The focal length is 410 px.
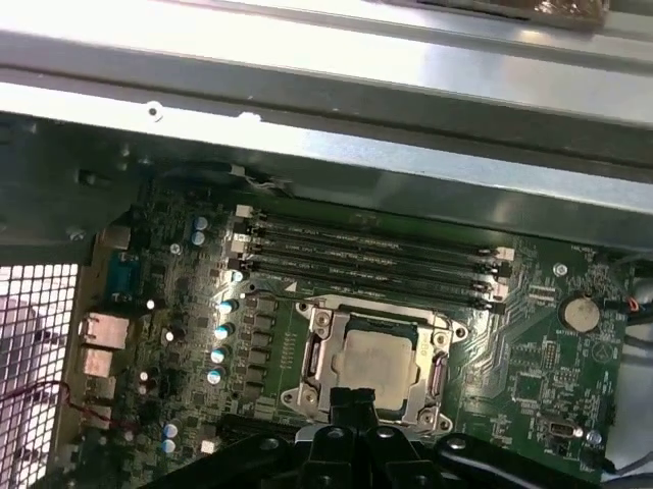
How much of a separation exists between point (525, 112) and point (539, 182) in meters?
0.02

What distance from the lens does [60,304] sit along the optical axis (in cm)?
19.9

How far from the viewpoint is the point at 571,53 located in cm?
26.1

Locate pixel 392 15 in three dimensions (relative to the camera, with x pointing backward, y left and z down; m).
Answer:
(-0.266, -0.045, -0.155)

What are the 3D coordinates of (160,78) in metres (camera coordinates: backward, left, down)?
(-0.093, 0.038, -0.039)

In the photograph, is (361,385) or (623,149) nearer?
(623,149)

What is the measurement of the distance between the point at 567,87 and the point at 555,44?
0.097 ft

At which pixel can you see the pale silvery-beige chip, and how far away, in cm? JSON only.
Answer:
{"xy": [374, 358], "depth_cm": 23.2}

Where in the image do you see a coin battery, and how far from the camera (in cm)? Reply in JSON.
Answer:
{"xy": [581, 313], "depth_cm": 23.1}

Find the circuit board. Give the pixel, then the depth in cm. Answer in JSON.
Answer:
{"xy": [532, 366], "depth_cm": 23.7}

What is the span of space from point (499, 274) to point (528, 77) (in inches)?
5.40

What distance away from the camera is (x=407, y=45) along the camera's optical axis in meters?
0.27

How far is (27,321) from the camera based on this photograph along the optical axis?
7.01 inches

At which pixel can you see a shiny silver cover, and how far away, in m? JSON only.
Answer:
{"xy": [318, 356], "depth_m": 0.235}

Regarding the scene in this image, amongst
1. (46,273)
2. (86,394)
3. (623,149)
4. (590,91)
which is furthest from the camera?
(590,91)

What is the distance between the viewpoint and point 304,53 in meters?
0.27

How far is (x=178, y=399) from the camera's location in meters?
0.24

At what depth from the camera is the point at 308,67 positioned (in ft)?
0.88

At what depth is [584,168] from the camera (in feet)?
0.30

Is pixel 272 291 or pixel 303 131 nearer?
pixel 303 131

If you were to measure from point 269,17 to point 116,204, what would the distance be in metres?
0.17
